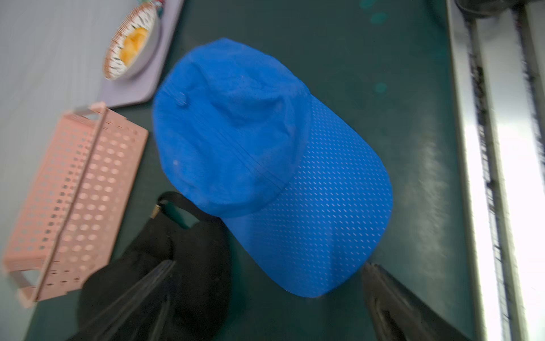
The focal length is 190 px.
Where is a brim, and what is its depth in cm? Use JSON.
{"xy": [311, 237], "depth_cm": 17.1}
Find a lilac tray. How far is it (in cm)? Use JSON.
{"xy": [135, 90], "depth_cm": 42.9}
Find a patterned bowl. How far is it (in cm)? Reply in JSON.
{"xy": [142, 17], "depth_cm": 46.6}
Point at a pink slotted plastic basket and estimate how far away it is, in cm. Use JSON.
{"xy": [61, 243], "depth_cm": 27.5}
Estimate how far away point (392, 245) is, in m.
0.158
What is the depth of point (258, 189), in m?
0.176
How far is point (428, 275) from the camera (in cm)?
14.4
